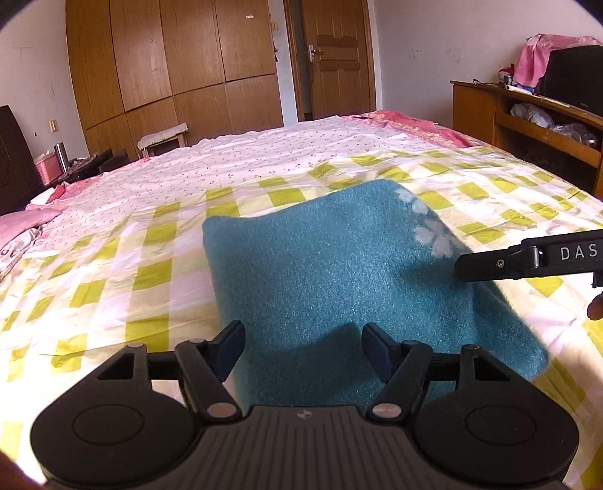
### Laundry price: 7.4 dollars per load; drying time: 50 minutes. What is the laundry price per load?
The laundry price is 7.4 dollars per load.

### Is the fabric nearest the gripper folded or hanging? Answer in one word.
Folded

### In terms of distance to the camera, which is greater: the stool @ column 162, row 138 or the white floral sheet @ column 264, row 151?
stool

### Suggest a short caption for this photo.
Folded teal fabric on a bed

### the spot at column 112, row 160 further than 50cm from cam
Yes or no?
yes

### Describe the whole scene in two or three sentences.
A black gripper reaches over a bed covered with a checked sheet, where a piece of teal fabric lies in front of it. Behind the bed are tall wooden panels and a brown door, with a wooden desk or shelf unit on the right. A pink cloth is draped over a dark object on top of that unit.

